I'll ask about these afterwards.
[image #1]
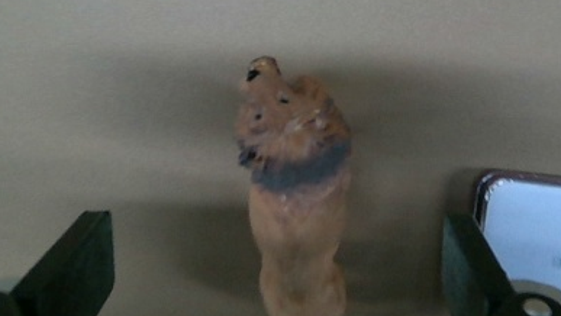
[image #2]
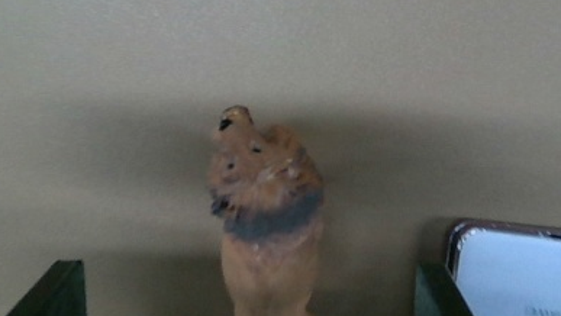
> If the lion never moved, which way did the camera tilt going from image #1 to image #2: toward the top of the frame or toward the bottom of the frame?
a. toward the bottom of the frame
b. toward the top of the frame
b
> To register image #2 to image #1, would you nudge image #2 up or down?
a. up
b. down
a
